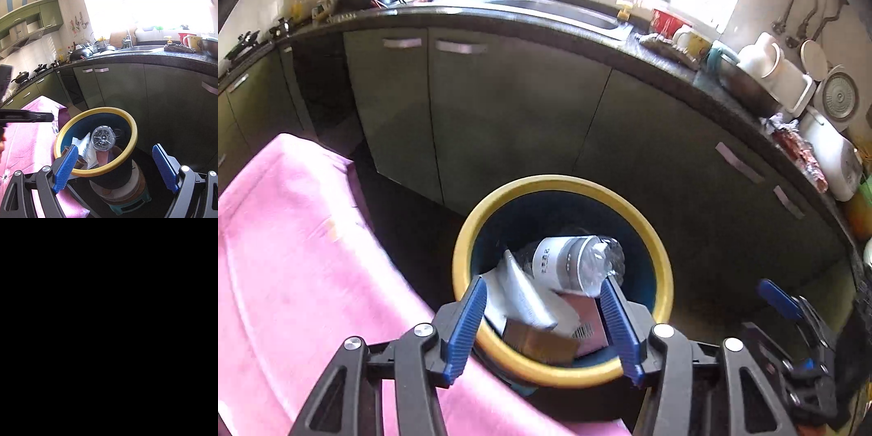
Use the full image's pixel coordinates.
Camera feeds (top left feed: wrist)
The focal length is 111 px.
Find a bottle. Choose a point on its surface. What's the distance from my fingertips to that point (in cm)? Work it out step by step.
Where the fingertips would meet: pixel (115, 148), depth ≈ 12.9 cm
Bottle: pixel (103, 138), depth ≈ 27.2 cm
Forward = object depth - fingertip depth = 27.2 - 12.9 = 14.3 cm
Right of the fingertips ≈ -2.7 cm
Down from the fingertips ≈ 1.5 cm
Distance = √(forward² + right² + down²) = √(14.3² + (-2.7)² + 1.5²) = 14.6 cm
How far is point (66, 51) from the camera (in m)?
1.815
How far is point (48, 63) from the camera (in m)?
1.794
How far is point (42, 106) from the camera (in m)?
0.404
